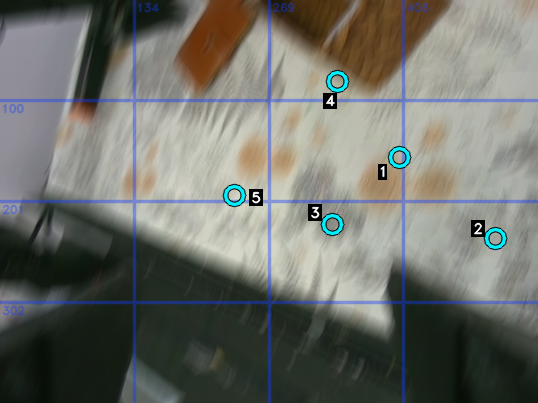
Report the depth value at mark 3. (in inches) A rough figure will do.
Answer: ~15 inches.
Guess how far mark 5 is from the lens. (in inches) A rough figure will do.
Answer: ~18 inches.
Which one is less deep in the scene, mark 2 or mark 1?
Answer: Mark 2.
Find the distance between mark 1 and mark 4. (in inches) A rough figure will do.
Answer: ~4 inches.
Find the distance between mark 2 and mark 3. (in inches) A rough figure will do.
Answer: ~5 inches.
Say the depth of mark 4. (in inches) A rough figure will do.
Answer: ~16 inches.
